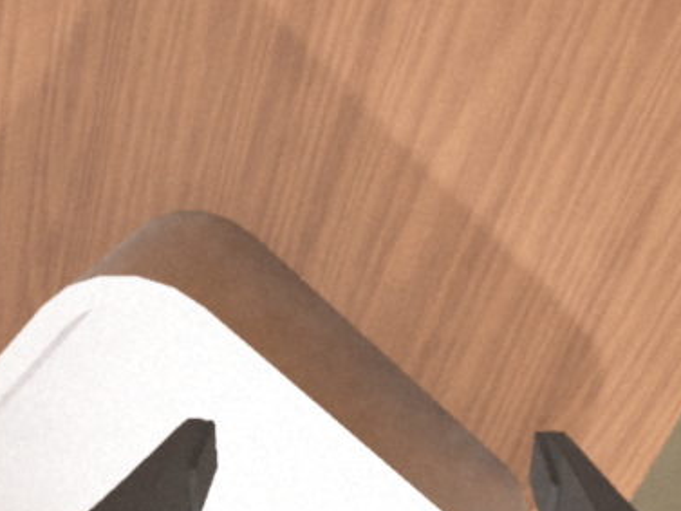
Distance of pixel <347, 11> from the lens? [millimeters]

224 mm

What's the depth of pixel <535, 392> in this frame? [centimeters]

25.9 cm

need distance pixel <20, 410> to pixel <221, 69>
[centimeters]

15.4 cm

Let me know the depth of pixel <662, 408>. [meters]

0.257 m

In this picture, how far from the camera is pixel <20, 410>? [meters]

0.279 m

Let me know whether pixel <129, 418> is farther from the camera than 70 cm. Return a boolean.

false

